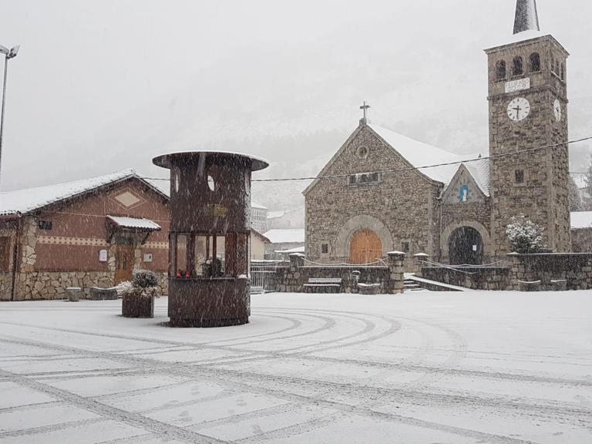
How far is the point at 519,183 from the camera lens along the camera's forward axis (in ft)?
97.0

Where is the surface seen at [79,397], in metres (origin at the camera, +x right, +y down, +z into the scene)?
(-2.16, 1.75, 5.65)

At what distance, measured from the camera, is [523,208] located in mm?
29221

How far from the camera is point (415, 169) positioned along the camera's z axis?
32029mm

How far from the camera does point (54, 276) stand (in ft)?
70.4

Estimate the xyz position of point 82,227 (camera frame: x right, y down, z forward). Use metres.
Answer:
(-8.39, 0.23, 22.21)

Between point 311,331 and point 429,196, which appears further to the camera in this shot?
point 429,196

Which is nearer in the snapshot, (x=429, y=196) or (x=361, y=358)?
(x=361, y=358)

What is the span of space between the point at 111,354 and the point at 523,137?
27254 mm

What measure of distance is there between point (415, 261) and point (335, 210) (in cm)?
756

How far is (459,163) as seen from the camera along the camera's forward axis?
32868mm

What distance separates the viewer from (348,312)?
14694 millimetres

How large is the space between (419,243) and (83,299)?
17959mm

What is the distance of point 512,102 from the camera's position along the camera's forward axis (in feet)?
100

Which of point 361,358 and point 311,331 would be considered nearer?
point 361,358

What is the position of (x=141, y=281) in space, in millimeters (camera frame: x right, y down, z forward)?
(-3794, 1470, 13852)

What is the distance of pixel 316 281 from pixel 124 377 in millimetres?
18249

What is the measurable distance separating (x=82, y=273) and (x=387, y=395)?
1906 cm

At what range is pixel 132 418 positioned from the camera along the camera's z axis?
4833 mm

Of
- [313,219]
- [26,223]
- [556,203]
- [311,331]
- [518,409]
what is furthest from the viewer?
[313,219]

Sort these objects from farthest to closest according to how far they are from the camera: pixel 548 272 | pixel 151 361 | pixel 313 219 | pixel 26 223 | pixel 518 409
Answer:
pixel 313 219 → pixel 548 272 → pixel 26 223 → pixel 151 361 → pixel 518 409

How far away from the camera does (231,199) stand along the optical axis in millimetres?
11899

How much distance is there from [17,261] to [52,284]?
4.88 feet
